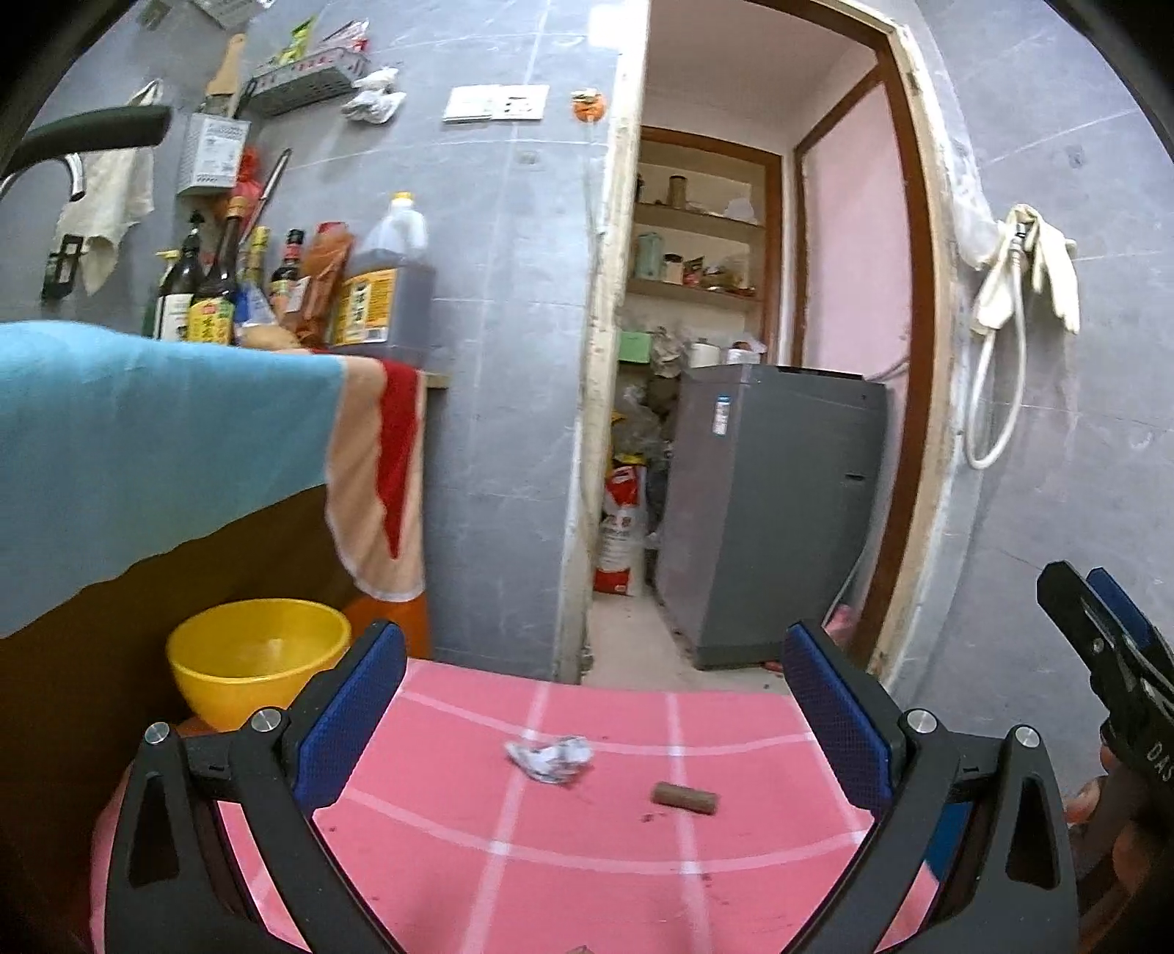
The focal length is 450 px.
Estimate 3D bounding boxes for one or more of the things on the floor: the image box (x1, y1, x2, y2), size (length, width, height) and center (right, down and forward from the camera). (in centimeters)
brown cylinder: [651, 782, 718, 815], [4.1, 0.9, 1.5], [6.0, 20.1, 22.2] cm
crumpled white paper: [505, 736, 593, 784], [5.3, 2.1, 2.3], [-2.6, 17.8, 24.7] cm

